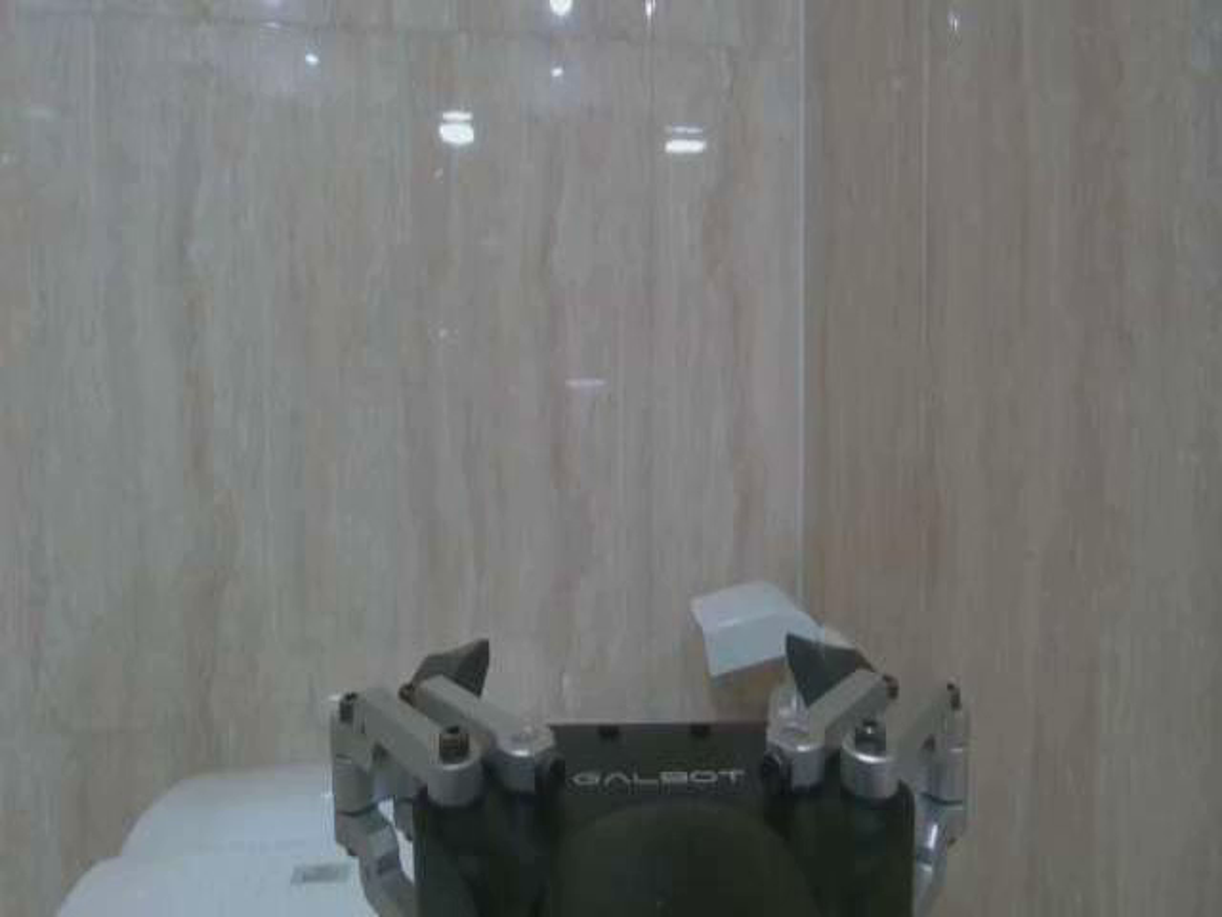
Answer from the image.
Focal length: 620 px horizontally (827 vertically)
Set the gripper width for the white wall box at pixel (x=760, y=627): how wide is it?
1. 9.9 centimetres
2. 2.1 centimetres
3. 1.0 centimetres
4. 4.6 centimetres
1
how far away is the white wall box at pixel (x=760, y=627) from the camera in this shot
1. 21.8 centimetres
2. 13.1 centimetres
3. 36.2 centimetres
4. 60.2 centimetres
4
